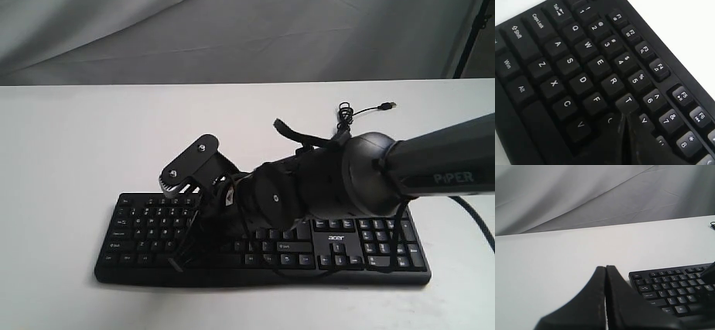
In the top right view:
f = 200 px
How far must I push the gripper forward so the fingertips line up with the keyboard near (x=555, y=66)?
=> 48 millimeters
Tell me whether the keyboard near (x=555, y=66) sits left of the fingers. Answer yes or no.
=> Yes
